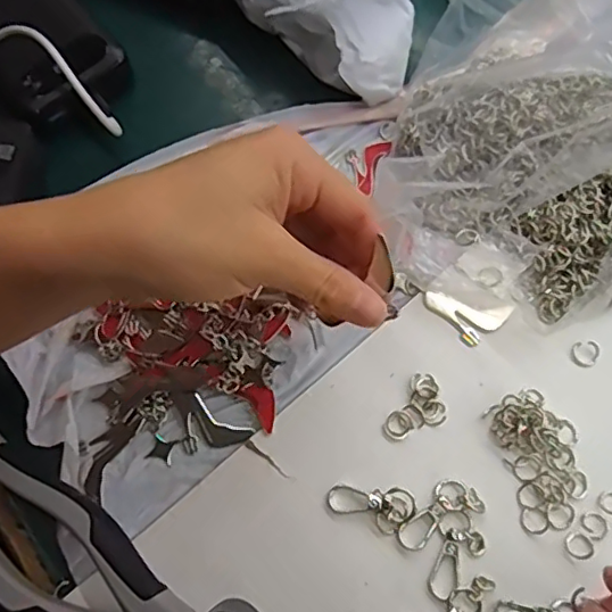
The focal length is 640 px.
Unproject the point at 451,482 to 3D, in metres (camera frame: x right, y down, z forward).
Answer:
(0.068, 0.083, 0.301)

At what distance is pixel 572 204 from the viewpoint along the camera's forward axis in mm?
335

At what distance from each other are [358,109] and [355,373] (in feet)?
0.530

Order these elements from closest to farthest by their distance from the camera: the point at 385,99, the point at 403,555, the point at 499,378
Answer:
1. the point at 403,555
2. the point at 499,378
3. the point at 385,99

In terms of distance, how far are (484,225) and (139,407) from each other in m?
0.203

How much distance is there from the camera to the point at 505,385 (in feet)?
1.047

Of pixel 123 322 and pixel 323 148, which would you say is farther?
pixel 323 148

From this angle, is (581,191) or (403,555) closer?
(403,555)

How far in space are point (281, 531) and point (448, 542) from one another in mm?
77

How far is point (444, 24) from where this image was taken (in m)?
0.393

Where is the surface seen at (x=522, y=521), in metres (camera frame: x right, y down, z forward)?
(0.100, 0.100, 0.295)

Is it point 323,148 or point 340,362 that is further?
point 323,148

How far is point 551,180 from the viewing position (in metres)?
0.343

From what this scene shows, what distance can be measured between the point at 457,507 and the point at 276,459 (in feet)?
0.287

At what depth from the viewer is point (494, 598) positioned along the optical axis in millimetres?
282

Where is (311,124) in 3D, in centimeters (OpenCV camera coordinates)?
(0.3, -10.7, 37.8)

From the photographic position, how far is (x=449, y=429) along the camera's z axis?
0.312m

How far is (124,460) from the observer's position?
1.022 ft

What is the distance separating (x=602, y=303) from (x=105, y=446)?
26.1 centimetres

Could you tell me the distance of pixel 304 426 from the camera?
0.315 m

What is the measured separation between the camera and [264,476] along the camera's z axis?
0.306m

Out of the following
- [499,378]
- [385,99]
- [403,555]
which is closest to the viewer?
[403,555]

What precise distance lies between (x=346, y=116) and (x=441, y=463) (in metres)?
0.207
